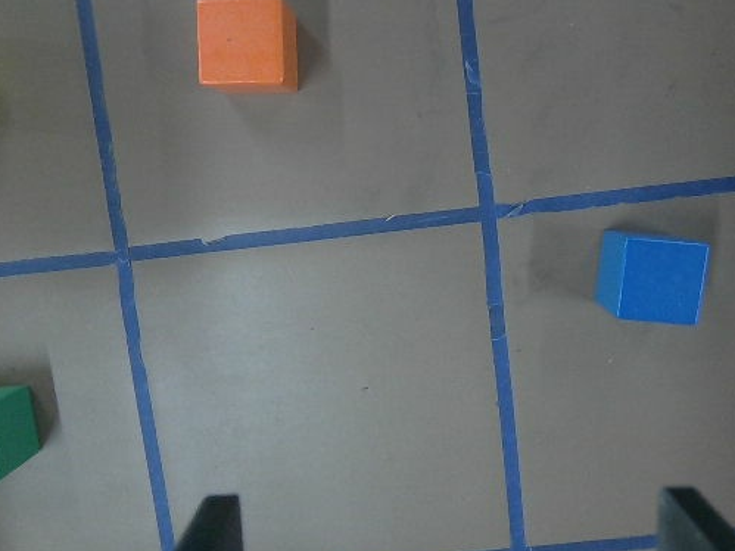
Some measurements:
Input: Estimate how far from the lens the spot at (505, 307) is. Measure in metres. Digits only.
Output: 0.452
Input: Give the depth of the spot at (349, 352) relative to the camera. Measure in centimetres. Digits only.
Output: 46.5
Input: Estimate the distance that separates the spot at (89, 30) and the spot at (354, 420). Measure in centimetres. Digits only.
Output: 30.9
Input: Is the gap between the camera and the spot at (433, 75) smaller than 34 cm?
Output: no
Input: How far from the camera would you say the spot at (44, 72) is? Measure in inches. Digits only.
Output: 17.7
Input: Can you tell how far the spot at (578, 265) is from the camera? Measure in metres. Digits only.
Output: 0.444
